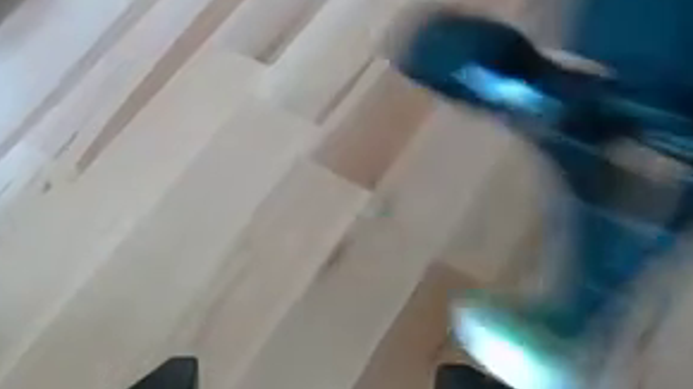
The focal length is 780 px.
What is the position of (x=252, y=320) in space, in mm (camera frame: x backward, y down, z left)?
(-357, 59, 45)

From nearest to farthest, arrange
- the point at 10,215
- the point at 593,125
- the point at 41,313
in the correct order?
the point at 593,125 → the point at 41,313 → the point at 10,215

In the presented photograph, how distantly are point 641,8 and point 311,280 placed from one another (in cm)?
20.1

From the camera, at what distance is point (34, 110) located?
42.4cm

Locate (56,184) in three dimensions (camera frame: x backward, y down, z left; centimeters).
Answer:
(-39.6, -0.5, 15.3)

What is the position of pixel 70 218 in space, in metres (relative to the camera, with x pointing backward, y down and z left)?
(-0.385, 0.012, 0.142)

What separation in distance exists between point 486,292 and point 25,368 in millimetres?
218

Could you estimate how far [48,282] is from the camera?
1.192ft

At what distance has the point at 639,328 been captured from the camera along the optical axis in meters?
0.36

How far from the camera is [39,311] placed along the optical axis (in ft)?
1.16

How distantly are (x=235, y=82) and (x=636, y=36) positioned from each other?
26.3 centimetres

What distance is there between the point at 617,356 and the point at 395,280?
105 millimetres

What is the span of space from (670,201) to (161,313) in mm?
221

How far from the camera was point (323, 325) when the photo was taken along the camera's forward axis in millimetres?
358

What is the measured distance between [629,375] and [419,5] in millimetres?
246

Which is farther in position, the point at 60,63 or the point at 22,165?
the point at 60,63

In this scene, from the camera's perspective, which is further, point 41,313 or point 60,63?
point 60,63

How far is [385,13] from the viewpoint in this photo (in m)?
0.48

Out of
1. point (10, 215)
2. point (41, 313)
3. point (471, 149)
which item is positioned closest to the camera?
point (41, 313)

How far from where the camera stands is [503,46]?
0.953 ft

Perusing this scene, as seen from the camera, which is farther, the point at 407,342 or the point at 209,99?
the point at 209,99

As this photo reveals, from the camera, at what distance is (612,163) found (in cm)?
26.6

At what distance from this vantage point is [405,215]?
1.293ft
